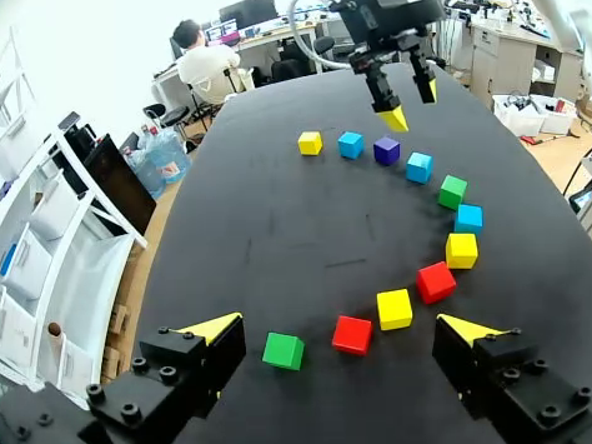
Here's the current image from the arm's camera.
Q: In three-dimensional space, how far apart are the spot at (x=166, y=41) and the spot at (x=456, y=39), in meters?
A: Approx. 3.225 m.
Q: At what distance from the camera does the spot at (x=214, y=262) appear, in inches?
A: Approx. 14.2 in.
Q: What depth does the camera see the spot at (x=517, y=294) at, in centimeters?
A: Approx. 20.6 cm.
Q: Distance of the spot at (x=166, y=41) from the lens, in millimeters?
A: Approx. 2402 mm.
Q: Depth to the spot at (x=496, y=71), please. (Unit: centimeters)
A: Approx. 126.6 cm.
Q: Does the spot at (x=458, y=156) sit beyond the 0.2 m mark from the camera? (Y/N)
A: Y.
